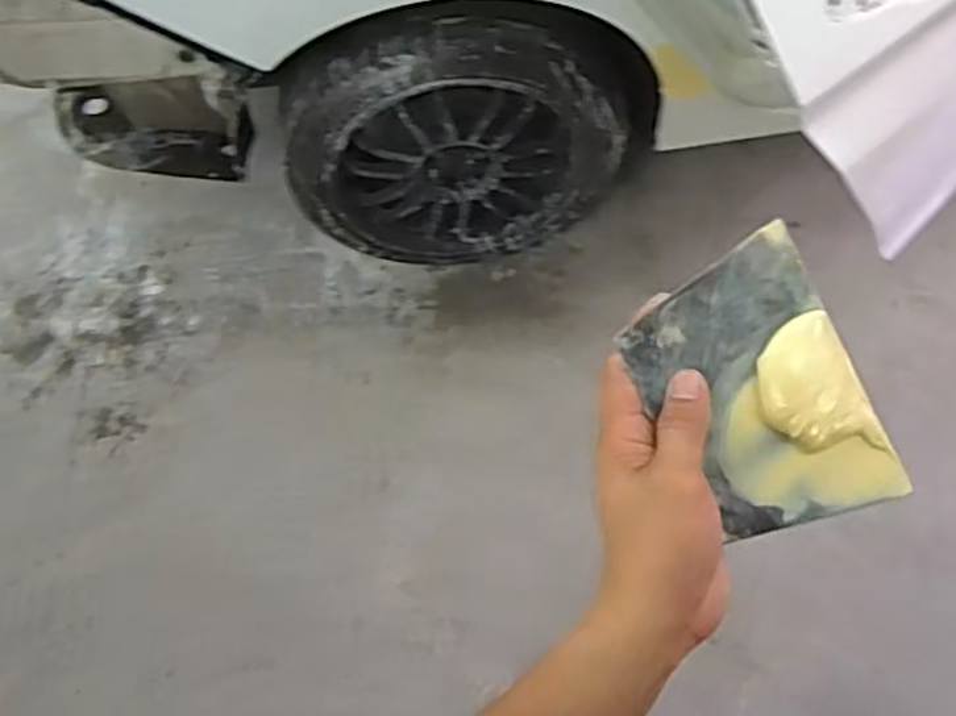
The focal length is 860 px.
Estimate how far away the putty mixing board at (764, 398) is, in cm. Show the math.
Opposite edges: (758, 228), (891, 499)
Real size: about 14.6 cm
Apparent size = sqrt((891 - 758)^2 + (499 - 228)^2) = 302 px
Distance = focal length * real size / apparent size = 860 * 14.6 / 302 = 41.6 cm
